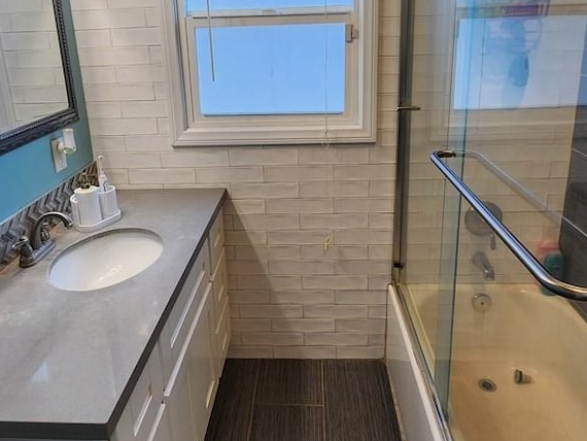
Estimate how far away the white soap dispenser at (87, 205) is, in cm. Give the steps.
Opposite edges: (86, 188), (86, 229)
Physical size ≈ 14.9 cm
Size in pixels = 229 - 188 = 41 px
Focal length ≈ 470 px
Depth = focal length × physical size / size in pixels = 470 × 14.9 / 41 = 170.8 cm
